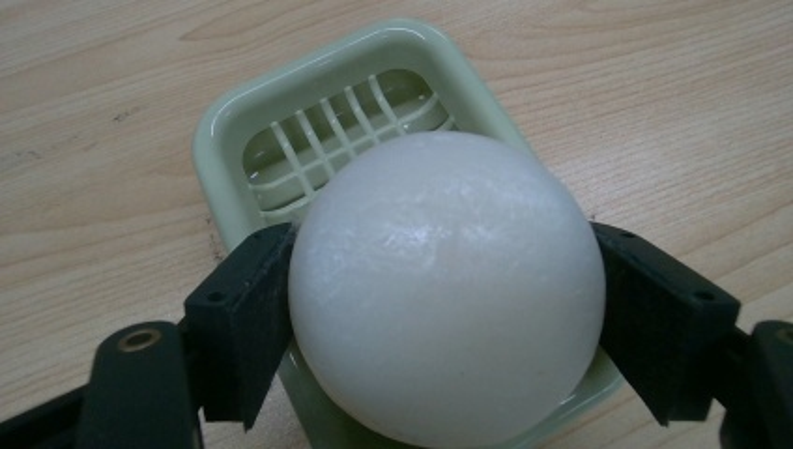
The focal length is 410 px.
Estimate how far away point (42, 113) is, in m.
0.154
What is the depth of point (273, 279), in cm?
7.8
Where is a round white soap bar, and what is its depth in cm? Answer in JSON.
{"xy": [447, 285], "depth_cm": 6.7}
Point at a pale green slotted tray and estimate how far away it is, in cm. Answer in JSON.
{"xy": [389, 85], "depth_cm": 13.4}
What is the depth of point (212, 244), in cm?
13.8
